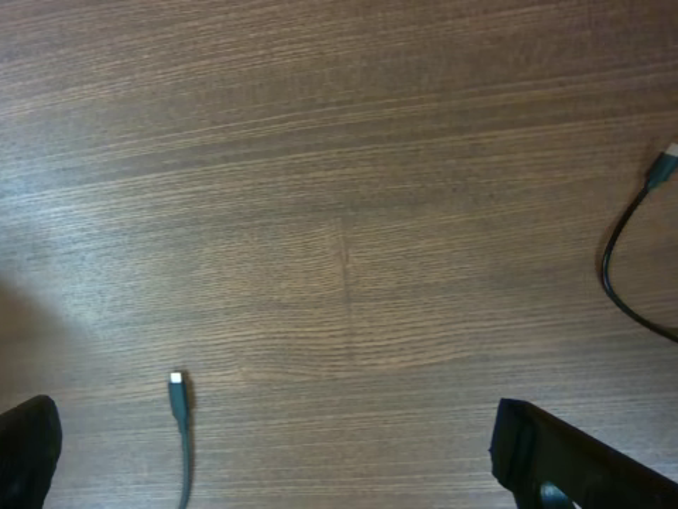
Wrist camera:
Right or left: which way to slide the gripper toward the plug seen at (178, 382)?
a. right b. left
b
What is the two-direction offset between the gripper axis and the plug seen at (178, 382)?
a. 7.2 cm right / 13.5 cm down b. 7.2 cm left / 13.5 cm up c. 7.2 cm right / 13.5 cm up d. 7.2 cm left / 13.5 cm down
d
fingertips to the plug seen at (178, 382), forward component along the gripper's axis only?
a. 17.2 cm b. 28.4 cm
a
